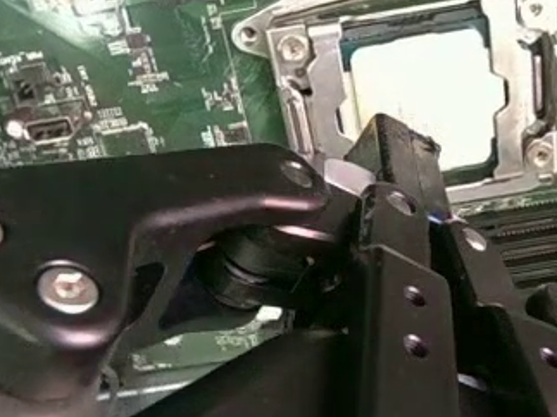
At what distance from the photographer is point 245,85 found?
0.211 m

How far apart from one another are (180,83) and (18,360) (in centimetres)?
15.3

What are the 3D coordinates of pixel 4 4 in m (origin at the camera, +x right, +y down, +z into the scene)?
(-0.079, -0.059, 0.203)

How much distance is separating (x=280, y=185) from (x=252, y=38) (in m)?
0.108

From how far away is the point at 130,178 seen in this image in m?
0.093

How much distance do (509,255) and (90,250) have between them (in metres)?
0.186

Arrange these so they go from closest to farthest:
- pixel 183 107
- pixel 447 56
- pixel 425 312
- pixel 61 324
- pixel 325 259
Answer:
pixel 61 324 → pixel 425 312 → pixel 325 259 → pixel 447 56 → pixel 183 107

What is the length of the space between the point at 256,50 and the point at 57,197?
130 mm

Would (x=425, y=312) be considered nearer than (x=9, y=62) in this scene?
Yes

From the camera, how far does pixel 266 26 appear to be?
199 mm

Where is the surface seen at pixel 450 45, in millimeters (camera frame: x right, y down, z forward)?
(50, -47, 192)

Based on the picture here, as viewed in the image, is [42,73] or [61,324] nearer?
[61,324]

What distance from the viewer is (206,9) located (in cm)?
20.0

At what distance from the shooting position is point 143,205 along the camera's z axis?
0.089m

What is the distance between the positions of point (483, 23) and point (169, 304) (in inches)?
5.25

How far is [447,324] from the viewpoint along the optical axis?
8.9 centimetres

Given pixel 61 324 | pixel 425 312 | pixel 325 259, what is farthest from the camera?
pixel 325 259

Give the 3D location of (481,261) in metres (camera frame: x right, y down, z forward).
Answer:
(0.036, 0.009, 0.118)

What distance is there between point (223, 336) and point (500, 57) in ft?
0.466

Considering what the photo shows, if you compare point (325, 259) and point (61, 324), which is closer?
point (61, 324)

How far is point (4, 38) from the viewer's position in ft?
0.683

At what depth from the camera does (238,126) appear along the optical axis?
0.713 ft

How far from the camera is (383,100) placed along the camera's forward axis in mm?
202
